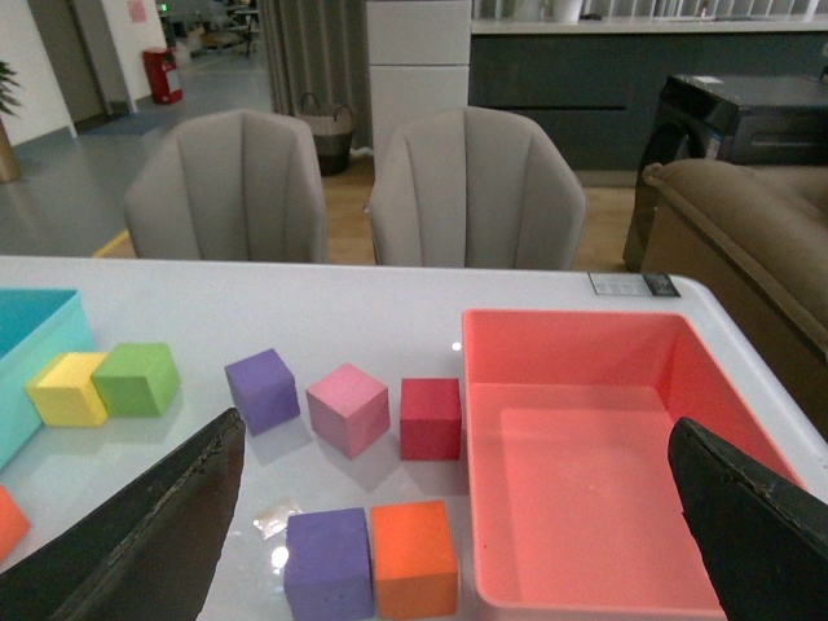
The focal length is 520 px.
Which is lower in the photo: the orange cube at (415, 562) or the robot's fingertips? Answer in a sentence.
The orange cube at (415, 562) is lower in the photo.
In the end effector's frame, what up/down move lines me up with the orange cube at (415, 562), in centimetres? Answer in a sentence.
The up/down move of the end effector in its own frame that lines it up with the orange cube at (415, 562) is 27.3cm down.
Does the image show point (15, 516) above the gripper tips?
No.
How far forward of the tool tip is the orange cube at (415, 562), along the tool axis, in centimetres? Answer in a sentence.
Counting only the direction the gripper points, the orange cube at (415, 562) is ahead of the jaw tips by 15.8cm.
